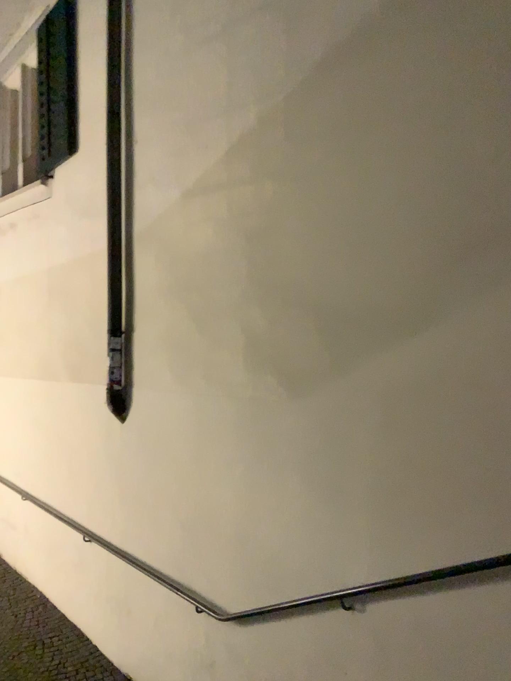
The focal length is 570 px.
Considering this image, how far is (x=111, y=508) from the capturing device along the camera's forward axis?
409cm

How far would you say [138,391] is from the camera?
3797 mm

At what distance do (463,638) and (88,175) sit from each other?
405 cm

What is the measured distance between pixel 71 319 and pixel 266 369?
2487mm

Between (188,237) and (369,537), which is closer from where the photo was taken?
(369,537)

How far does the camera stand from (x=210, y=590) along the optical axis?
3170 mm

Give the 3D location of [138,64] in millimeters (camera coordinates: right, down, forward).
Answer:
(-750, -1741, 3668)

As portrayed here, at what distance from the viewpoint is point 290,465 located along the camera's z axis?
8.68 feet

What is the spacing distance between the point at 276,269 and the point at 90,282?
95.1 inches

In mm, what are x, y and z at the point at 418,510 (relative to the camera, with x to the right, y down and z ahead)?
(610, 663, 2117)

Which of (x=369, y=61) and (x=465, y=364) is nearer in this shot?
(x=465, y=364)

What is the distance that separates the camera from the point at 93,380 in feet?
14.9

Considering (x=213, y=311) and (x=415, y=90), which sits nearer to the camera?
(x=415, y=90)

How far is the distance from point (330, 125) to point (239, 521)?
1.98 m

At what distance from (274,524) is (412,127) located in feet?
6.11

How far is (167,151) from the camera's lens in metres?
3.46

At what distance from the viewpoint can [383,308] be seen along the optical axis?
2250 mm

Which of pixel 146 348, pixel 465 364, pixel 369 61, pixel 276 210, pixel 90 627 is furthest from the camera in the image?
pixel 90 627

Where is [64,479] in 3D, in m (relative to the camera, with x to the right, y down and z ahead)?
(-1.61, 1.23, 4.79)

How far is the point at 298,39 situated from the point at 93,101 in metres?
2.34

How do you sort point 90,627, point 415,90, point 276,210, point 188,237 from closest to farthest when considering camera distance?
point 415,90
point 276,210
point 188,237
point 90,627

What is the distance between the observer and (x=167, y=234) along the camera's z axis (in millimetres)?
3488

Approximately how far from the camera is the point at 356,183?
7.62 feet
